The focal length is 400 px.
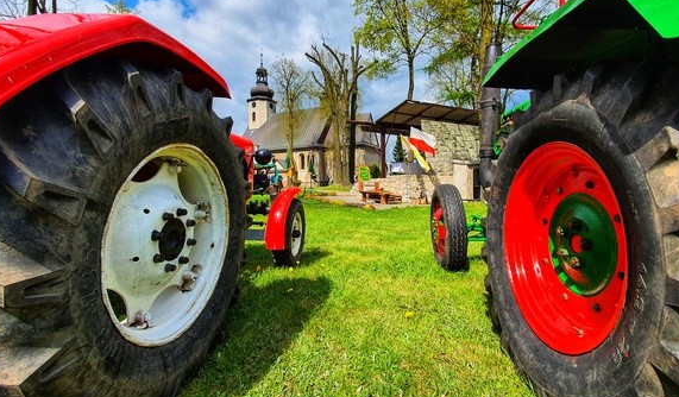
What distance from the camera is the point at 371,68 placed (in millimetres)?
25043

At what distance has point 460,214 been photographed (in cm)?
347

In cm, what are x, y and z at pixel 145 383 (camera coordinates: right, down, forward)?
(-67, 64, 140)

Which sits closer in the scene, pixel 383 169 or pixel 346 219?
pixel 346 219

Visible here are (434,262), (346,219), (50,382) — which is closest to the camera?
(50,382)

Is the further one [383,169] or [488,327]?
[383,169]

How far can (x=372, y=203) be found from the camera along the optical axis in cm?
1463

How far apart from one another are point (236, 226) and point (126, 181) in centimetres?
80

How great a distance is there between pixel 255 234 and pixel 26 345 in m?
2.81

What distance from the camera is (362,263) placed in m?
4.27

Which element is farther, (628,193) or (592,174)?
(592,174)

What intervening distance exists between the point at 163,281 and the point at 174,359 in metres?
0.34

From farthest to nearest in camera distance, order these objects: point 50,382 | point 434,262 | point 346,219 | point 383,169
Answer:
point 383,169 > point 346,219 > point 434,262 > point 50,382

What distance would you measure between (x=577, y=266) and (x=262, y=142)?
2177 inches

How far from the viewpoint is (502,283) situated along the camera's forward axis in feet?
6.29

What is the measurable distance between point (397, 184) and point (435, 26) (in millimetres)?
9403

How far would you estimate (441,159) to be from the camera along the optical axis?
17.3m

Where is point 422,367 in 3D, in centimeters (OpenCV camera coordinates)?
(40, 82, 194)

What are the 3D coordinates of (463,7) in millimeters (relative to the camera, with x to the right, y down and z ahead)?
(6073, -9364, 19248)

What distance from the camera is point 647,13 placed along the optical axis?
3.14ft

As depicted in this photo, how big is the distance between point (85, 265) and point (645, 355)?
1.55m

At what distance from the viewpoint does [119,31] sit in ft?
4.40

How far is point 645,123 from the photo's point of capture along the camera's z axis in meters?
1.12
